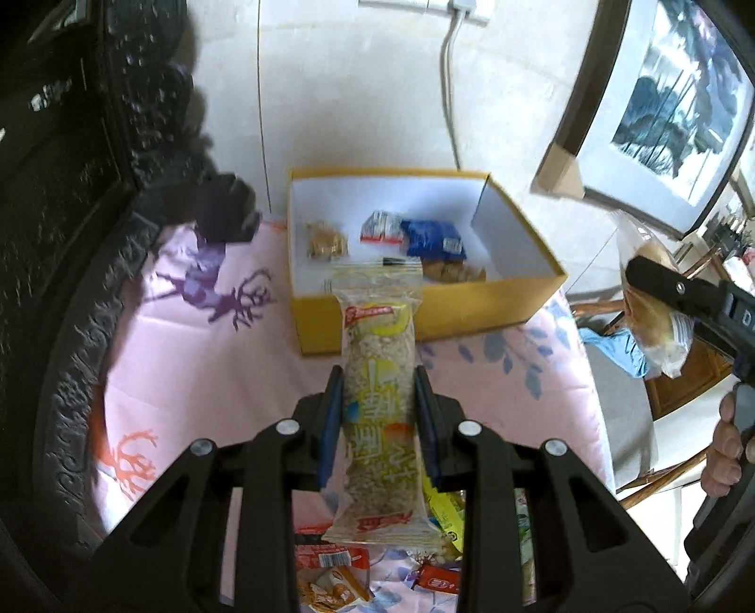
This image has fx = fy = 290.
<question>Would a gripper nudging the pink patterned cloth at pixel x=205, y=358 straight to the image's closest side edge push it left or right?</question>
<answer>Left</answer>
<question>Would a gripper starting at the right edge of the image have more or less risk of hitting the yellow box at pixel x=499, y=239 than one at the left edge?</question>
<answer>More</answer>
